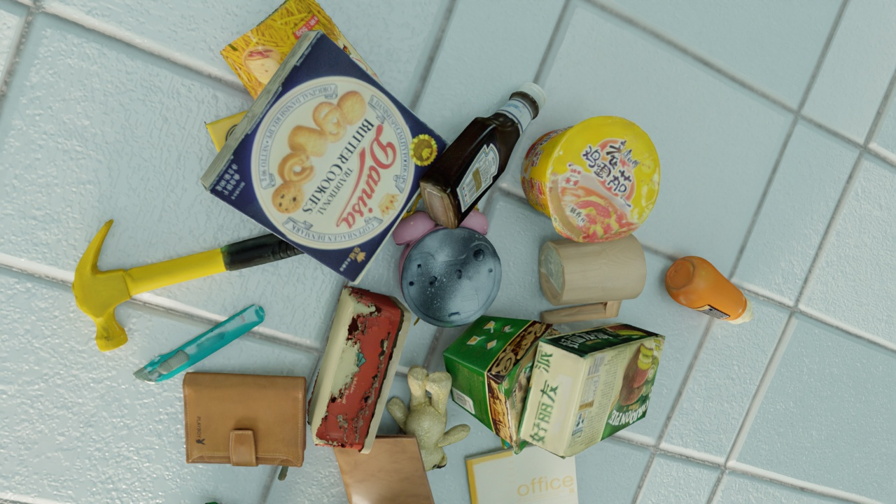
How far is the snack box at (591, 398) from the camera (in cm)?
75.0
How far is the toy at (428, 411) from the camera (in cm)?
74.8
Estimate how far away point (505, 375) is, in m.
0.682
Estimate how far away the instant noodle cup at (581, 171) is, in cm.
73.7
